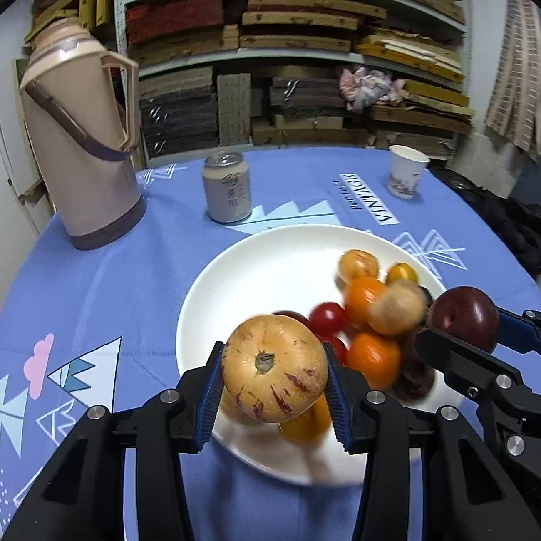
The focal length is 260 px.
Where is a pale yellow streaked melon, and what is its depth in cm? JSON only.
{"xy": [275, 368], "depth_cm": 9.2}
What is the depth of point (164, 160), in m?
1.157
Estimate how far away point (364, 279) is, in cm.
21.0
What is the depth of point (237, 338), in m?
0.104
